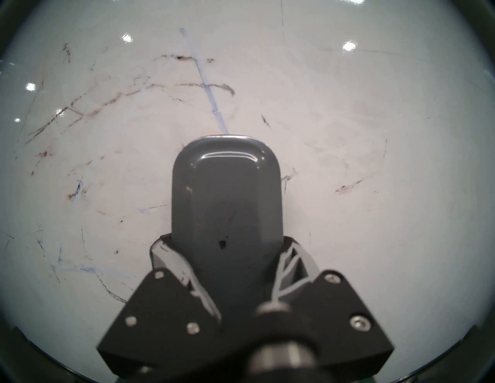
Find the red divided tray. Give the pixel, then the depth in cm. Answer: Can't see any red divided tray.
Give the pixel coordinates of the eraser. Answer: [226, 192]
